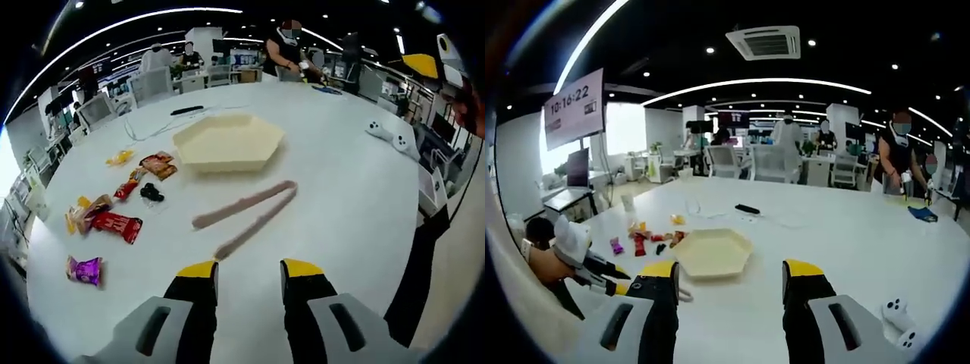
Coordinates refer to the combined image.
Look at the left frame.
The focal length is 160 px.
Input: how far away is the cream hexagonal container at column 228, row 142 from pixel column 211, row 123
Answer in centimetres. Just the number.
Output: 9
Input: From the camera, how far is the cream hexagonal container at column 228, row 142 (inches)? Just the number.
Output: 12
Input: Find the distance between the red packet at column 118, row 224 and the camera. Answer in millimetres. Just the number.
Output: 160
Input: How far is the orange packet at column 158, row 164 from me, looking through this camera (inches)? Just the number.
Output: 10
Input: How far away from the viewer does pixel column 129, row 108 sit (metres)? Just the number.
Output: 1.49
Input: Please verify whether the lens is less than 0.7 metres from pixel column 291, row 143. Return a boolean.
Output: True
